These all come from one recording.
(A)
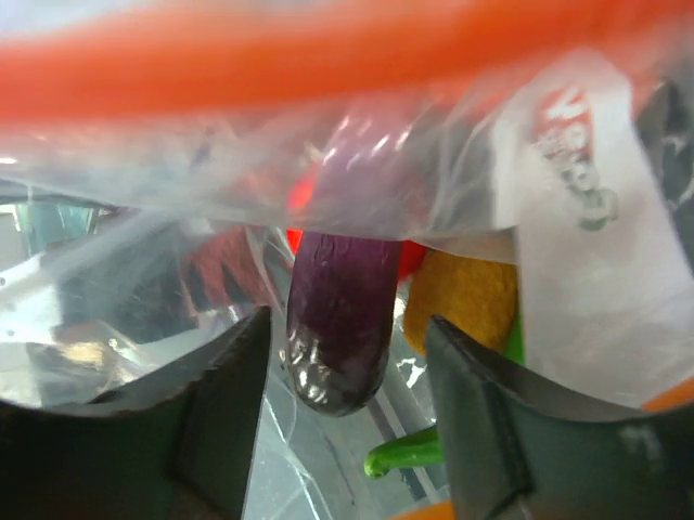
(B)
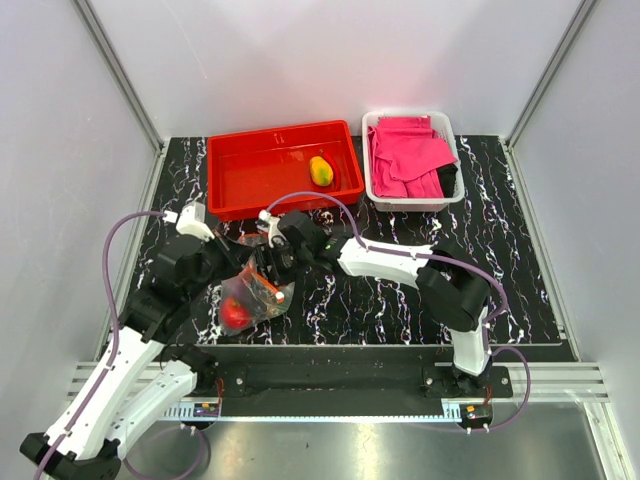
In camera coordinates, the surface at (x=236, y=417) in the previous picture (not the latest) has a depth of 103 mm.
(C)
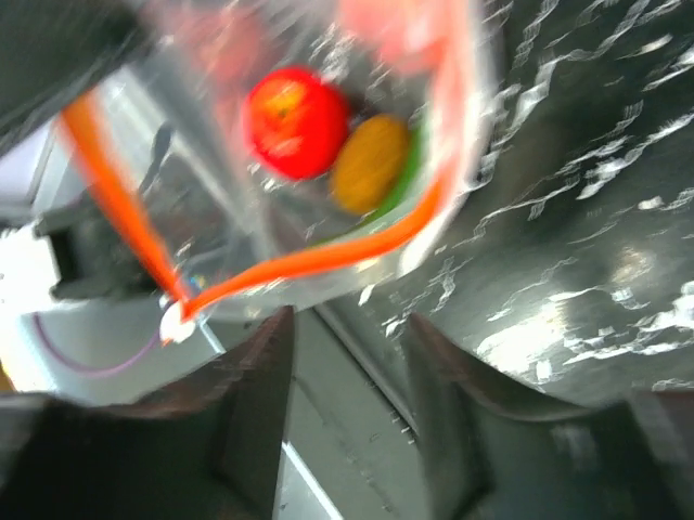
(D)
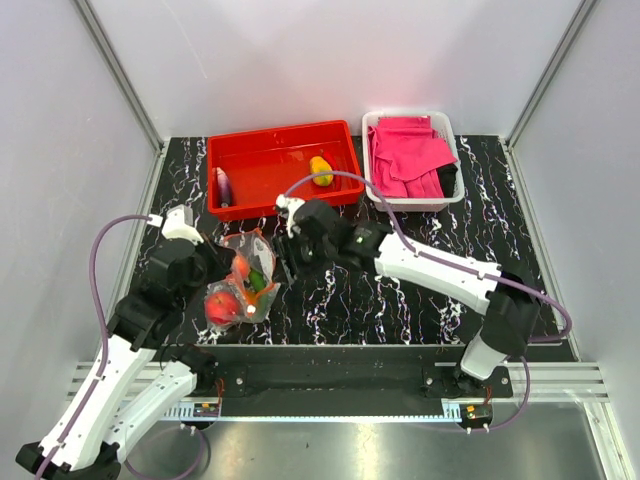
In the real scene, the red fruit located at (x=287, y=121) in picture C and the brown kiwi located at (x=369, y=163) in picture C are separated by 65 mm, point to point.
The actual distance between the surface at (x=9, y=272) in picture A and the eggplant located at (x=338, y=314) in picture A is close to 245 mm.
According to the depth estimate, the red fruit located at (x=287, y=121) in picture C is 295 mm from the camera.
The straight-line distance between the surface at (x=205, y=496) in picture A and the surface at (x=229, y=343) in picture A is 37 mm.
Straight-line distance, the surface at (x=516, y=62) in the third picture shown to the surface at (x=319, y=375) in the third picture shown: 294 mm.
